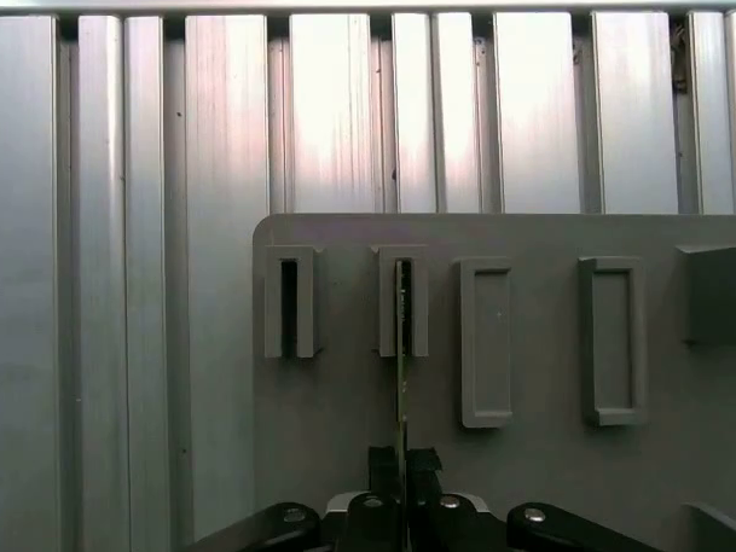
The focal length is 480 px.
Query: Find the ram and give the pixel.
Result: [403, 349]
Query: Could you estimate how far the ribbed aluminium table near [129, 290] is from the camera?
Result: about 17.8 centimeters
Query: Camera-to-pixel [638, 387] range?
Result: about 16.4 centimeters
